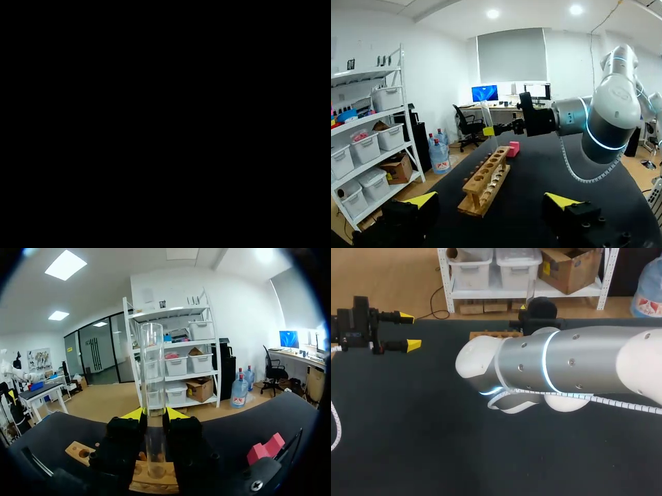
Prompt: The spot at pixel (420, 84) — depth, in feet?
Response: 7.0 feet

Prompt: Which is more close to camera, the spot at pixel (526, 76) or the spot at pixel (522, 19)?
Response: the spot at pixel (522, 19)

Prompt: Which one's further back, the spot at pixel (377, 175) or the spot at pixel (591, 84)?
Response: the spot at pixel (591, 84)

Prompt: is the camera less than 5 feet away from the spot at pixel (594, 57)
(Y/N)
Response: N

